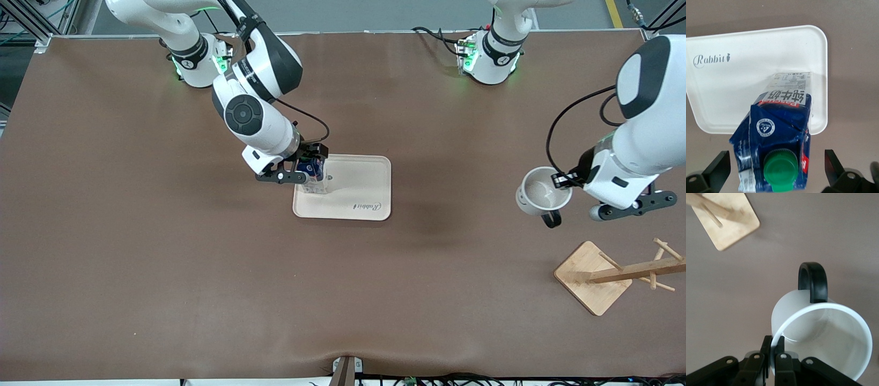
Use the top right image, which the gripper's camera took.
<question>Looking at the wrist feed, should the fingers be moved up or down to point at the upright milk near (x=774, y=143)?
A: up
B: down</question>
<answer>A</answer>
